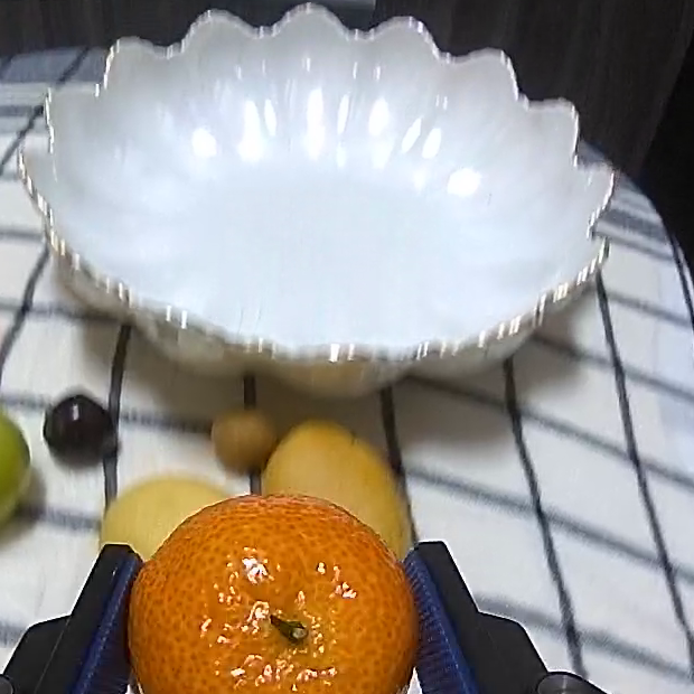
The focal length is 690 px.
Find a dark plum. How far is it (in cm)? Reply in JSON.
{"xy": [82, 429], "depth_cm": 26.7}
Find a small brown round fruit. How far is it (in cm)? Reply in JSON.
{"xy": [244, 437], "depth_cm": 26.7}
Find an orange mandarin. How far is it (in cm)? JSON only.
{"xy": [275, 634], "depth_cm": 8.9}
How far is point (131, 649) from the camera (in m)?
0.098
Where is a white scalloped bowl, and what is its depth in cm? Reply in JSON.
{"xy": [318, 214], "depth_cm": 37.1}
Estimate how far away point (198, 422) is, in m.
0.294
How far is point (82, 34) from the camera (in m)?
0.847
